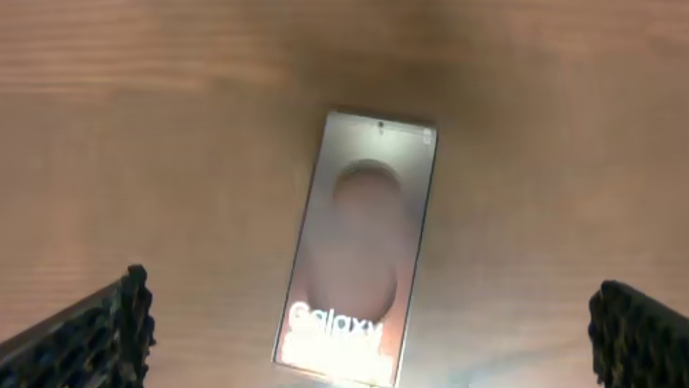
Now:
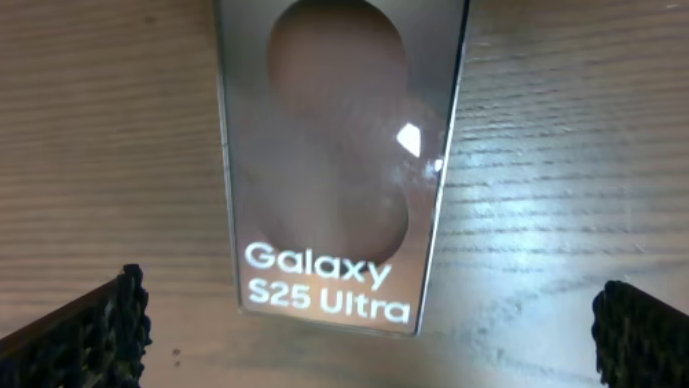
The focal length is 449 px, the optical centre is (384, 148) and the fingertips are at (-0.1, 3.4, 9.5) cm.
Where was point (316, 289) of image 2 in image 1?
[331, 342]
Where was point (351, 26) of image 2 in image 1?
[378, 183]
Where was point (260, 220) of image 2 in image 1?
[306, 286]
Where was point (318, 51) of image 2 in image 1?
[360, 190]
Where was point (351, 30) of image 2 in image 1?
[378, 184]
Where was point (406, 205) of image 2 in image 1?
[396, 280]
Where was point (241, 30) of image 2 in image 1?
[324, 170]
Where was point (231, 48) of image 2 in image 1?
[317, 178]
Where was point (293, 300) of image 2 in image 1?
[314, 351]
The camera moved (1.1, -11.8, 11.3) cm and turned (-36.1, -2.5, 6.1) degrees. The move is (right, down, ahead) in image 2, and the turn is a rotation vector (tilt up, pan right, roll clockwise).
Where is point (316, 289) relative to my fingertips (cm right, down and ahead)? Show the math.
Match in image 1: (331, 342)
Lens distortion: small
Corrected for the turn = (331, 342) rotated by (36.1, 2.5, -6.1) degrees = (359, 50)
Disparity in y = 50 - 289 = -239 px
Pixels from centre = 50 - 148 = -98 px
Depth = (focal length · move down - pixels from centre · move ahead) / disparity = (449 · (-11.8) - (-98) · 11.3) / (-239) = (-5298.2 - (-1107.4)) / (-239) = -4190.8 / (-239) = 17.5 cm
Right of the camera = (x - centre x) · depth / focal length = (316 - 384) · 17.5 / 449 = -2.7 cm
Down from the camera = (y - centre y) · depth / focal length = (289 - 148) · 17.5 / 449 = 5.5 cm
From the fingertips = (right, down, depth) - fingertips = (-2.7, 5.5, 17.5) - (-0.1, 3.4, 9.5) = (-2.6, 2.1, 8.0) cm
Between the fingers? no
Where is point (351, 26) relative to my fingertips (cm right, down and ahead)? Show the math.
Match in image 1: (378, 183)
Lens distortion: small
Corrected for the turn = (378, 183) rotated by (36.1, 2.5, -6.1) degrees = (386, -129)
Disparity in y = -129 - 26 = -155 px
Pixels from centre = -129 - 148 = -277 px
Depth = (focal length · move down - pixels from centre · move ahead) / disparity = (449 · (-11.8) - (-277) · 11.3) / (-155) = (-5298.2 - (-3130.1)) / (-155) = -2168.1 / (-155) = 14.0 cm
Right of the camera = (x - centre x) · depth / focal length = (351 - 384) · 14.0 / 449 = -1.0 cm
Down from the camera = (y - centre y) · depth / focal length = (26 - 148) · 14.0 / 449 = -3.8 cm
From the fingertips = (right, down, depth) - fingertips = (-1.0, -3.8, 14.0) - (-0.1, 3.4, 9.5) = (-0.9, -7.2, 4.5) cm
Between the fingers? no
